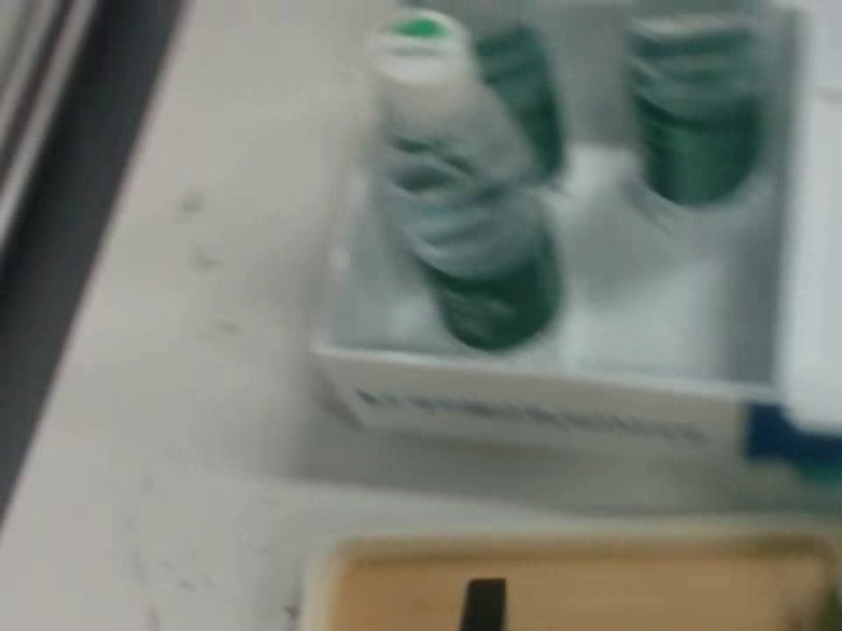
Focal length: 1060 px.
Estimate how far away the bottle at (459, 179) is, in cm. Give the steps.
Real span ≈ 6.0 cm
Opposite edges: (390, 217), (525, 145)
Span in the image = √((525 − 390)² + (217 − 145)²) = 153 px
Distance from the camera = focal length × real span / span in the image = 1060 × 6.0 / 153 = 41.6 cm
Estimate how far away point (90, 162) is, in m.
0.74
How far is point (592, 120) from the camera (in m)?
0.55
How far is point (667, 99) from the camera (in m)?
0.43
